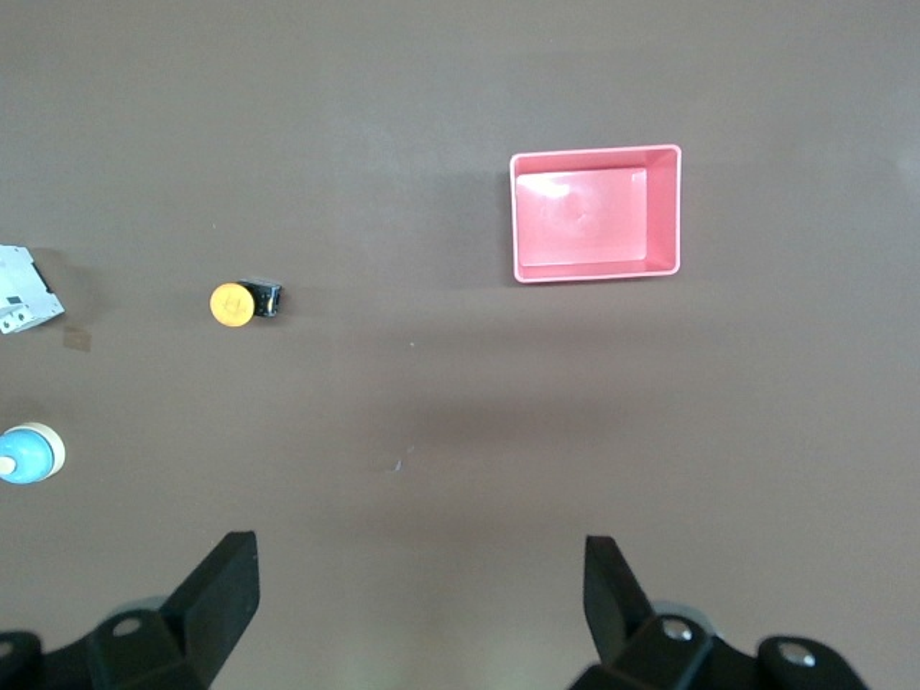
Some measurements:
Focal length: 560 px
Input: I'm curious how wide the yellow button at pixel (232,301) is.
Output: approx. 39 mm
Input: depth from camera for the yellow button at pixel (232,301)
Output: approx. 492 mm
